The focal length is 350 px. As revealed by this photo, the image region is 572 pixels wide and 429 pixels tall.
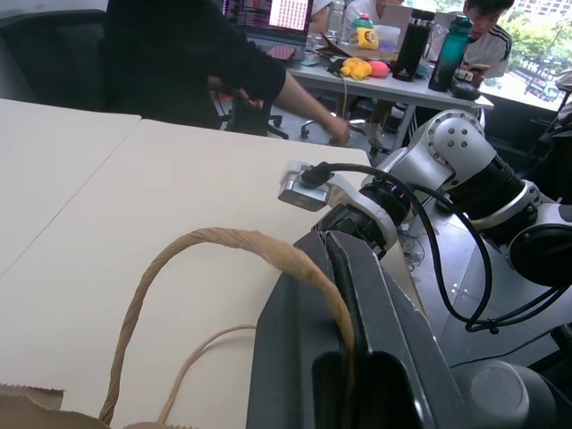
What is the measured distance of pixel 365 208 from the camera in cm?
28.7

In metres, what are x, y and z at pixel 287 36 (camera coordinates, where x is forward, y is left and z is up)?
(1.190, -0.004, 0.616)

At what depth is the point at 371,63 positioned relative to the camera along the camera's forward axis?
112.5cm

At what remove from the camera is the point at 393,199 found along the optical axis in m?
0.31

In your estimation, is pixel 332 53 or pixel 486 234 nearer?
pixel 486 234

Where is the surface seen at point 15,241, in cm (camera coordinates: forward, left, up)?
(38.5, 29.9, -2.8)

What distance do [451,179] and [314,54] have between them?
1.03m

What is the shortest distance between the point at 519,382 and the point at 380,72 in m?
0.99

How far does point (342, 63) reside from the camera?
1.11 m

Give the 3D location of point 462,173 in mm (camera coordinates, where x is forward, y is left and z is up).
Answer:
(331, -166, 41)

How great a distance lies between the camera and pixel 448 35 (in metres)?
1.05

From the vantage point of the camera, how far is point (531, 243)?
1.045 feet

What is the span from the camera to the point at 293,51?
3.668ft

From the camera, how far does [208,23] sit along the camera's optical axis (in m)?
0.84

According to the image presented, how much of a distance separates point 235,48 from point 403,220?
0.73 meters

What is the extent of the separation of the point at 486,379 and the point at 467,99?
96.5cm

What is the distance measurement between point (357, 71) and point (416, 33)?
220mm

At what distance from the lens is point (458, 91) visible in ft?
3.58

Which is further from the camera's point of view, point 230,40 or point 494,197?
point 230,40

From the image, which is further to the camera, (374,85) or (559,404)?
(374,85)

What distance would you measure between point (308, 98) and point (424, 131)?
0.67 metres
